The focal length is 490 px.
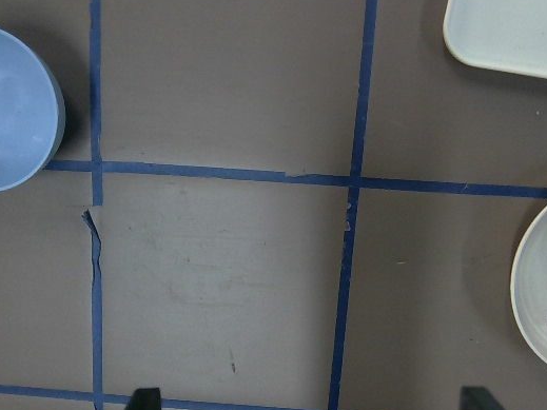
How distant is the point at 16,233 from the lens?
472 millimetres

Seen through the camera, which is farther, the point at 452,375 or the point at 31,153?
the point at 452,375

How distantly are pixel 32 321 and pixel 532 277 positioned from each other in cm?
48.8

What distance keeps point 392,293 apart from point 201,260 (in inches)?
7.34

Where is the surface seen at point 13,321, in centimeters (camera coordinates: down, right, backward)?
(11.8, -26.3, -48.7)

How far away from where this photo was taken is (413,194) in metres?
0.452

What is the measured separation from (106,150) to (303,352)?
0.272 metres

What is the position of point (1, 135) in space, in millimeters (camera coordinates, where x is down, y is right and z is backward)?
(-64, -250, -449)

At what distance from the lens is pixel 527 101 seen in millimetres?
435

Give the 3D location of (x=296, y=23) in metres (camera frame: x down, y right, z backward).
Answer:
(-0.159, 0.020, -0.432)

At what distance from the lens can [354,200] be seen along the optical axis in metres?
0.455

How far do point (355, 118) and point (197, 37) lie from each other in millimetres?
158

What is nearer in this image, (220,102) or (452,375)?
(220,102)

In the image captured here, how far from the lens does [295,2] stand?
0.430m

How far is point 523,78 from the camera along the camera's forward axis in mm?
432

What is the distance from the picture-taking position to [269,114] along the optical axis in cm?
44.5

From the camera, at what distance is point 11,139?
17.68 inches

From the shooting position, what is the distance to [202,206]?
0.461 m

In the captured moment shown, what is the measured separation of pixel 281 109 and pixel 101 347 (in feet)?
0.973

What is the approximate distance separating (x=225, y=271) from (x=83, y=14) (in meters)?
0.266
